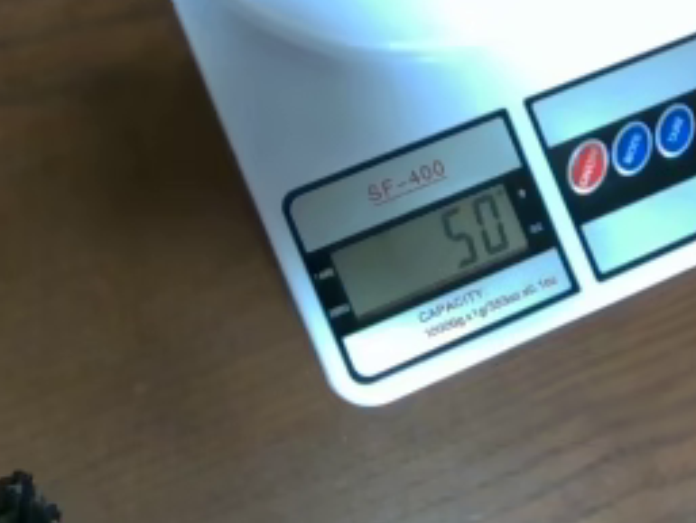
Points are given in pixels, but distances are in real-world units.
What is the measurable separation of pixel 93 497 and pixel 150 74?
0.393 feet

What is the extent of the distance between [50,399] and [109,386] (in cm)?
1.6

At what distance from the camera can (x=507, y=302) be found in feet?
0.786

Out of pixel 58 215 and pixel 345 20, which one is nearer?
pixel 345 20

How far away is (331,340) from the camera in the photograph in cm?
23.6

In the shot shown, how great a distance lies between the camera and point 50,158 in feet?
0.853

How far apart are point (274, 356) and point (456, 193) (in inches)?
2.69

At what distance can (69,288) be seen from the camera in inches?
10.00

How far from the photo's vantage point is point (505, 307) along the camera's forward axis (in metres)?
0.239

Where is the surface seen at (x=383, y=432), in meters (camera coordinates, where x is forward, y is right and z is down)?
(0.249, 0.010, 0.048)

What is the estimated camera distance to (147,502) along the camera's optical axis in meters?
0.245

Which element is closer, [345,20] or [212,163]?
[345,20]

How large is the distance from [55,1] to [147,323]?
3.94 inches

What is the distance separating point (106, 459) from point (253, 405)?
0.041 metres

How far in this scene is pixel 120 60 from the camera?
0.265m

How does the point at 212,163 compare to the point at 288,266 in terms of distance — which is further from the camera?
the point at 212,163

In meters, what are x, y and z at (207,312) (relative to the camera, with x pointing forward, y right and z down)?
(0.254, -0.039, 0.014)

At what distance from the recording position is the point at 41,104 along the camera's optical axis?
10.33 inches

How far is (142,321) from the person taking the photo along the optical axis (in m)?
0.253

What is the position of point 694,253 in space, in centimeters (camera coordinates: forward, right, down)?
(24.4, 10.0, -0.2)

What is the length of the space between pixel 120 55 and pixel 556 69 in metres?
0.127
